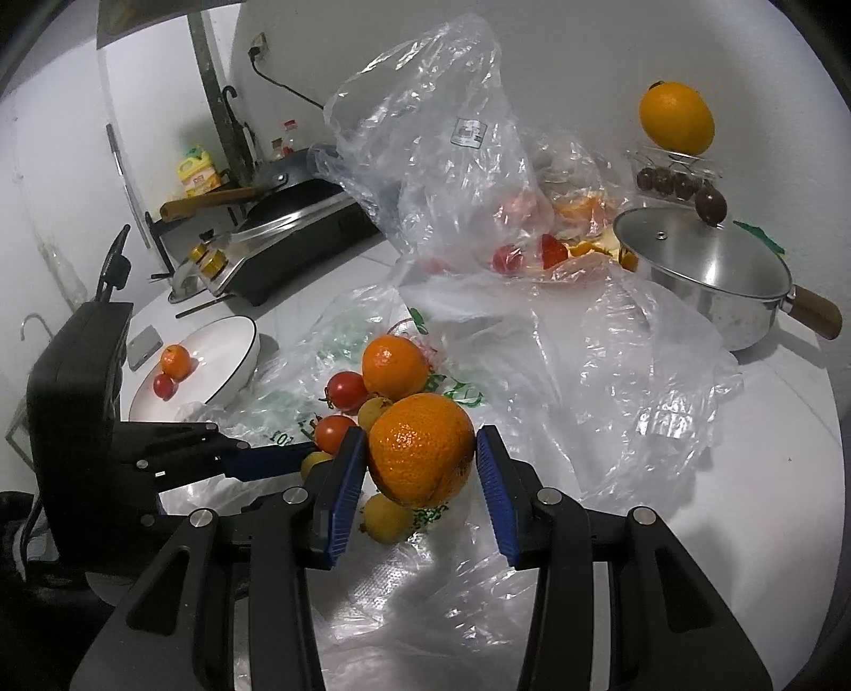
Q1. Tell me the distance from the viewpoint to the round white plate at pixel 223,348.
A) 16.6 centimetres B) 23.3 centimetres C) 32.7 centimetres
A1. C

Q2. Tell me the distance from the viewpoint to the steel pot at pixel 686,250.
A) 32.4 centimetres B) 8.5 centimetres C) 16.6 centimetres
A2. C

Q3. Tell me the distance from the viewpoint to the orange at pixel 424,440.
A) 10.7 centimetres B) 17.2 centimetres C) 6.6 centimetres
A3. A

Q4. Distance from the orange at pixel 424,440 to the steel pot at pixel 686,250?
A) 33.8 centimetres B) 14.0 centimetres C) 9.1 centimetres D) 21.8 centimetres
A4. D

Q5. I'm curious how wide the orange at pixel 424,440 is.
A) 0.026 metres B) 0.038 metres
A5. B

